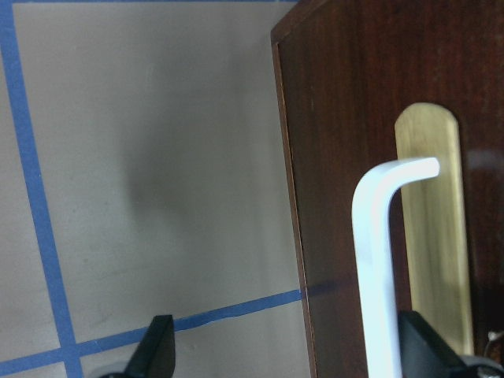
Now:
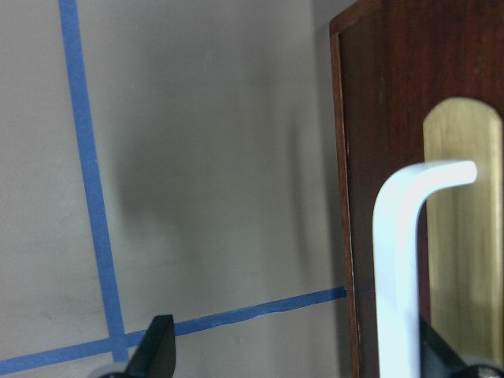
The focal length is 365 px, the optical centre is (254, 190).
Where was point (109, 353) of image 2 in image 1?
[62, 363]
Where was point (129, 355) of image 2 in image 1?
[81, 364]
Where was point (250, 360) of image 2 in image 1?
[204, 365]
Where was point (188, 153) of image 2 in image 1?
[133, 166]
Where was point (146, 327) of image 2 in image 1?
[97, 337]
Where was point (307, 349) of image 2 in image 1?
[263, 353]
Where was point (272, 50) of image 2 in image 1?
[213, 63]
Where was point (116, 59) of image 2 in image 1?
[57, 77]
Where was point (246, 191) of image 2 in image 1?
[194, 200]
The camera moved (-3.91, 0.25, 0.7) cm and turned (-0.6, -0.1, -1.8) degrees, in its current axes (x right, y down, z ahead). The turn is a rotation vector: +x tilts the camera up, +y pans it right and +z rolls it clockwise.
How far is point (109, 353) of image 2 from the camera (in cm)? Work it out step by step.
In image 1: (62, 363)
Lens distortion: small
With the camera's turn undone = (62, 363) rotated by (0.6, 0.1, 1.8) degrees = (58, 352)
Shift in x = 58 - 109 = -51 px
Pixels from centre = 58 - 254 = -196 px
Depth = (focal length * move right - pixels from centre * move ahead) / shift = (365 * (-3.91) - (-196) * 0.7) / (-51) = (-1427.15 - (-137.2)) / (-51) = -1289.95 / (-51) = 25.3 cm
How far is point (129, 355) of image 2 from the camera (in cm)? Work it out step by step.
In image 1: (81, 364)
Lens distortion: small
With the camera's turn undone = (81, 364) rotated by (0.6, 0.1, 1.8) degrees = (77, 354)
Shift in x = 77 - 129 = -52 px
Pixels from centre = 77 - 254 = -177 px
Depth = (focal length * move right - pixels from centre * move ahead) / shift = (365 * (-3.91) - (-177) * 0.7) / (-52) = (-1427.15 - (-123.9)) / (-52) = -1303.25 / (-52) = 25.1 cm
